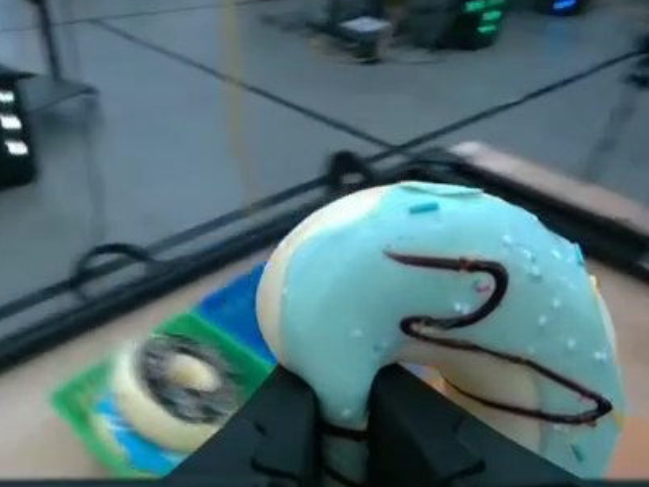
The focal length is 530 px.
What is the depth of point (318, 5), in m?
4.95
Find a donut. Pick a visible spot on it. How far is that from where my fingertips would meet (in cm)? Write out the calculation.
Where the fingertips would meet: pixel (330, 365), depth ~ 11.0 cm
Donut: pixel (424, 275), depth ~ 8.9 cm
Forward = object depth - fingertip depth = 8.9 - 11.0 = -2.1 cm
Right of the fingertips ~ 1.4 cm
Down from the fingertips ~ -1.9 cm
Straight-line distance = sqrt(forward**2 + right**2 + down**2) = sqrt((-2.1)**2 + 1.4**2 + (-1.9)**2) = 3.2 cm
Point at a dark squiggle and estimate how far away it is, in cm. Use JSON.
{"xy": [459, 265], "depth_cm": 8.9}
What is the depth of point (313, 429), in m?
0.08
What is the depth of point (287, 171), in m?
2.51
